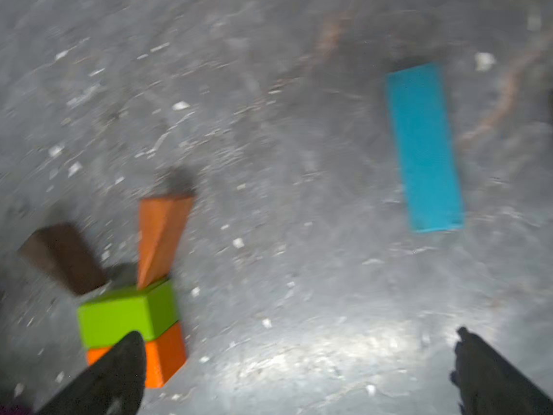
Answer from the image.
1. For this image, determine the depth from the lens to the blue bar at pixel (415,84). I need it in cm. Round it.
19 centimeters
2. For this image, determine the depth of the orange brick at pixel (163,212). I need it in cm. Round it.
22 centimeters
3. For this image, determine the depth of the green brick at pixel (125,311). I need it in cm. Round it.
23 centimeters
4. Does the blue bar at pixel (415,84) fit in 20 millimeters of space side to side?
nope
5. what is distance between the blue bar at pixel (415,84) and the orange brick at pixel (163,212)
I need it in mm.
179 millimeters
